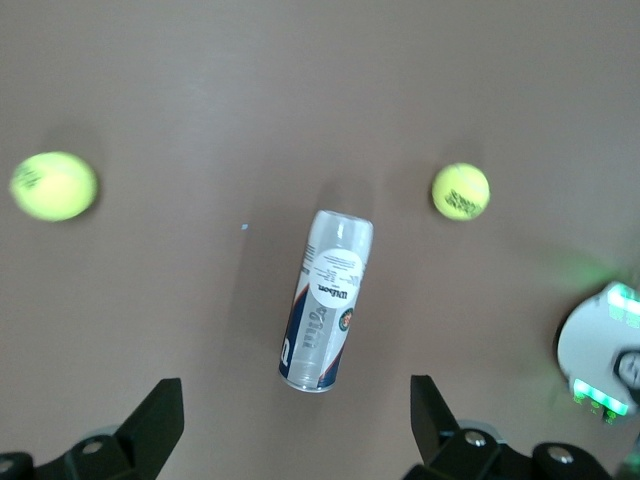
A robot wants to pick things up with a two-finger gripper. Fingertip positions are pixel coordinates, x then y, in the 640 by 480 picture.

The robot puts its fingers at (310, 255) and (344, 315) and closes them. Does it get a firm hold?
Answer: No

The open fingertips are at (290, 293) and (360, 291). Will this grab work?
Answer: Yes

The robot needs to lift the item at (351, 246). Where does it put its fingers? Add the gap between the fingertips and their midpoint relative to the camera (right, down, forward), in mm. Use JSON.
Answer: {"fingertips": [[288, 293], [357, 304]], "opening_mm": 90, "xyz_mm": [2, 71, 477]}

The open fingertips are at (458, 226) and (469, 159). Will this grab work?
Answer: Yes

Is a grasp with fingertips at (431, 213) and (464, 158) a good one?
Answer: Yes

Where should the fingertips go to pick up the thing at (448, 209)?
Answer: [[449, 226], [463, 158]]

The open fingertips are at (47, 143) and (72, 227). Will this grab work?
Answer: Yes

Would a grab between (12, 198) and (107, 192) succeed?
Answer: Yes

